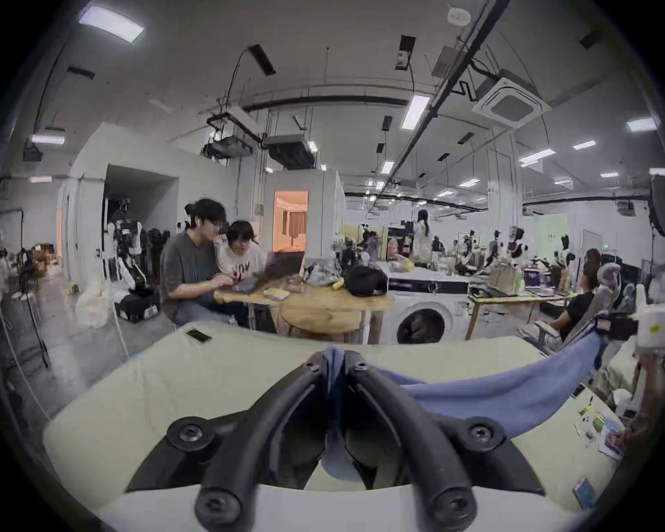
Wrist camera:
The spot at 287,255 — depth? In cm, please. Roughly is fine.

The depth is 127 cm.

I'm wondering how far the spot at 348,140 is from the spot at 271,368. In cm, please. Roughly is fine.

That's roughly 821 cm.

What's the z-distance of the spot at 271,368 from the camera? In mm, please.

It's about 658 mm away.

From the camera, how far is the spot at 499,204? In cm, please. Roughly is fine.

That's 451 cm.

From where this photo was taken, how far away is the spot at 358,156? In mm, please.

That's 7169 mm.

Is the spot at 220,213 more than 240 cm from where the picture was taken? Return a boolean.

false

